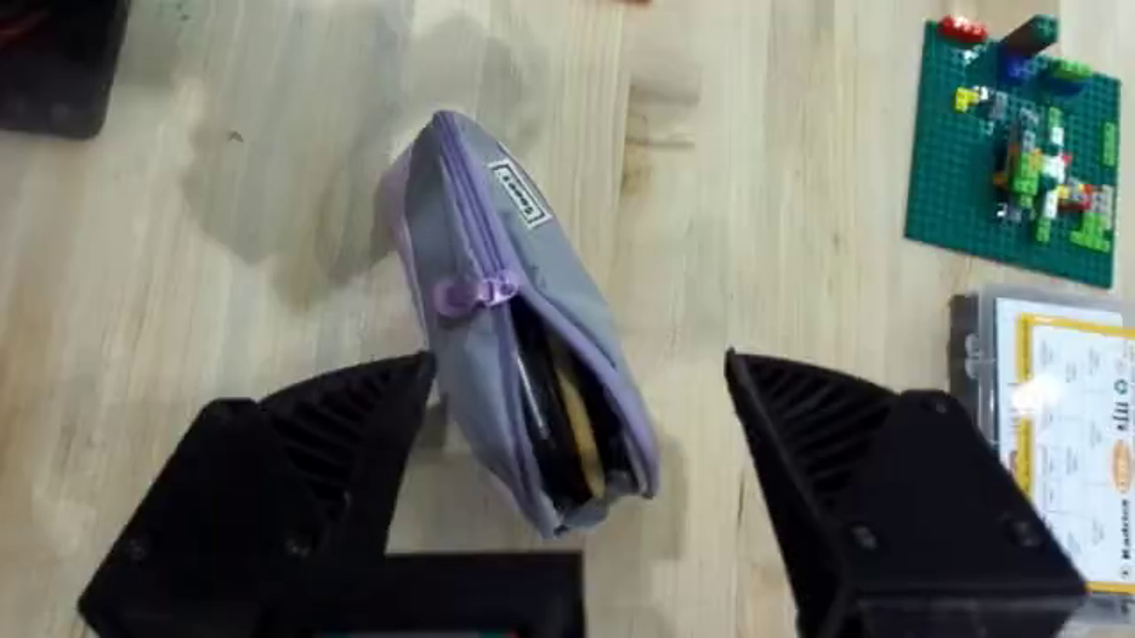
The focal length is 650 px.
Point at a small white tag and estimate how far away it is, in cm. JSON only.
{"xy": [534, 213], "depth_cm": 32.1}
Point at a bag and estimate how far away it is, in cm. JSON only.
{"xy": [518, 286], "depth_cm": 28.4}
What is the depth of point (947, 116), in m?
0.448
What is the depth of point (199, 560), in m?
0.123
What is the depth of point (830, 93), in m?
0.437
